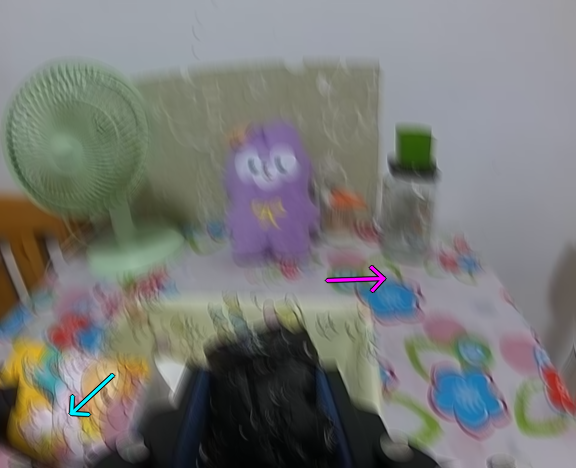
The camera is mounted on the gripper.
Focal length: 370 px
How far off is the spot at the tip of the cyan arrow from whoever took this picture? around 105 mm
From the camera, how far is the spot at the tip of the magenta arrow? around 486 mm
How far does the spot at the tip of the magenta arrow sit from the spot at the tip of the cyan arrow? around 433 mm
